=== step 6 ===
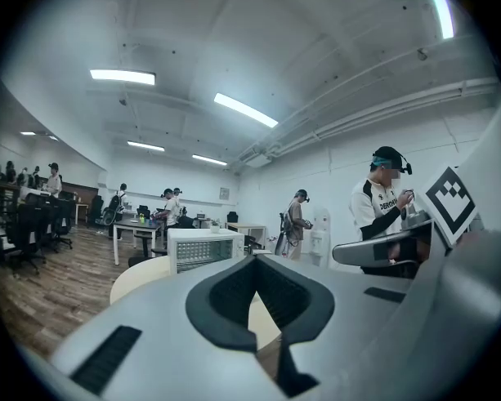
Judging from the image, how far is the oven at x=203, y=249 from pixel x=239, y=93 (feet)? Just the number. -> 9.5
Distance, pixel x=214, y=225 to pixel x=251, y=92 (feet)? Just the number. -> 9.1
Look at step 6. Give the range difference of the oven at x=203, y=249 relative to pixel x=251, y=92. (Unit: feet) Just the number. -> -4.1
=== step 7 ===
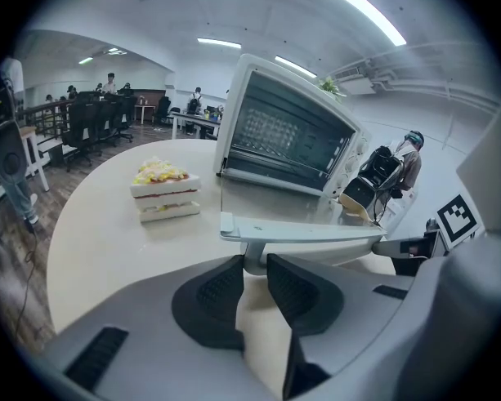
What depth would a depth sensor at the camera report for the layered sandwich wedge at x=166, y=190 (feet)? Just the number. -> 0.4
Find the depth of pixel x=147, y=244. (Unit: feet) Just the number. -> 0.4
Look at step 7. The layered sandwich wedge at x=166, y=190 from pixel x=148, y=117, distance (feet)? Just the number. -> 18.6
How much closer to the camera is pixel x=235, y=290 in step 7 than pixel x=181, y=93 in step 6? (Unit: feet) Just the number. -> 6.1
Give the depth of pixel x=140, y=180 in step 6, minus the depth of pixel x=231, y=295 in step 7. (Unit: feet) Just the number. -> 11.2
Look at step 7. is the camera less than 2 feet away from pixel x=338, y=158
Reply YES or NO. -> YES
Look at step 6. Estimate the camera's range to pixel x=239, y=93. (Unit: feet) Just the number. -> 6.9
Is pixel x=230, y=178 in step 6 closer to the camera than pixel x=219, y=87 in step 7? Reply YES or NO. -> NO
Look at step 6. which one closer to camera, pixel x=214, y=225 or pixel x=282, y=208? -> pixel x=214, y=225
